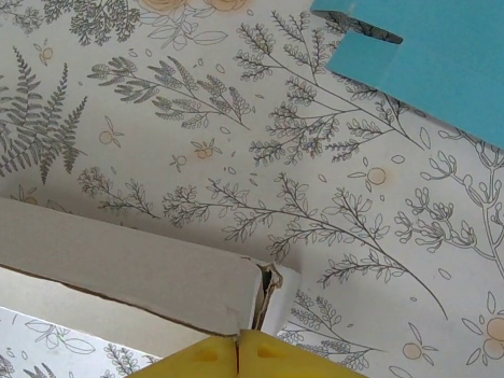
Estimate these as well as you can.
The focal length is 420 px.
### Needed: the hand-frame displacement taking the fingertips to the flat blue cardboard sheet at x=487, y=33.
Go 12.0 centimetres right, 5.7 centimetres up and 13.8 centimetres forward.

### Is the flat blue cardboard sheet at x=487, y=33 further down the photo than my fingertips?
No.

